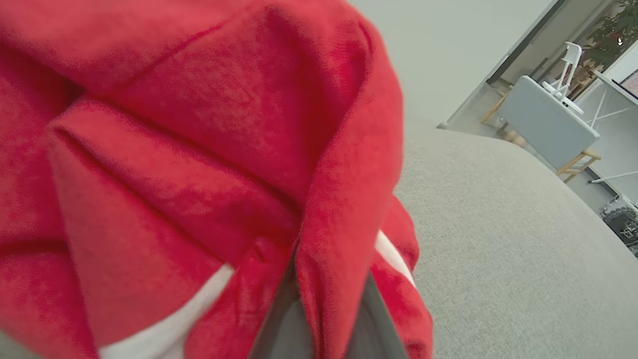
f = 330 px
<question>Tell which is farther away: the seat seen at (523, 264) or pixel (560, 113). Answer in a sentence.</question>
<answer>Of the two, the seat seen at (523, 264) and pixel (560, 113), the farther is pixel (560, 113).</answer>
